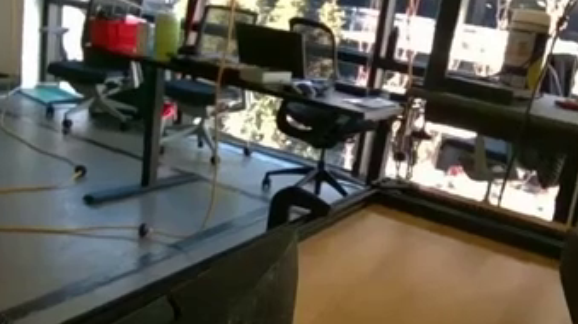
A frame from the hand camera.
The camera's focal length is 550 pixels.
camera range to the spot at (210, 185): 320.8cm
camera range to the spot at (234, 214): 281.5cm
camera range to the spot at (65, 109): 416.9cm
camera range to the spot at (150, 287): 51.2cm
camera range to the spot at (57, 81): 421.2cm
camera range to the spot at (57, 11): 407.1cm
